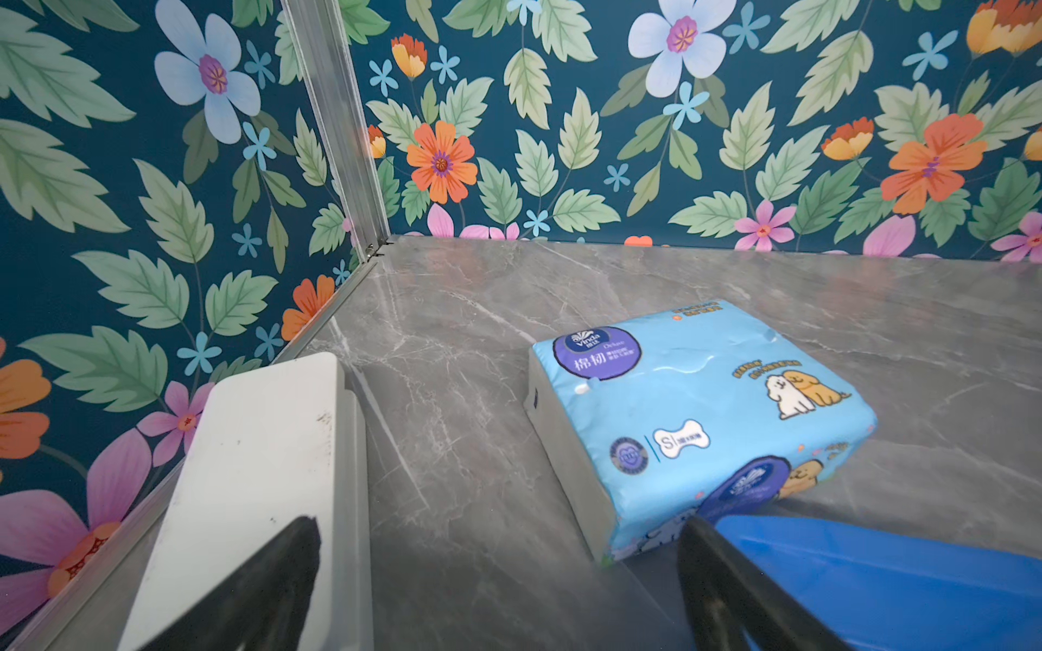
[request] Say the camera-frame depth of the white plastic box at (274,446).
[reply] 17.0 centimeters
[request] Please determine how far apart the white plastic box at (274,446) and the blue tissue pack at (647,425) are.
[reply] 17.1 centimeters
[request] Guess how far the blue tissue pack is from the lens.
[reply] 16.3 centimeters
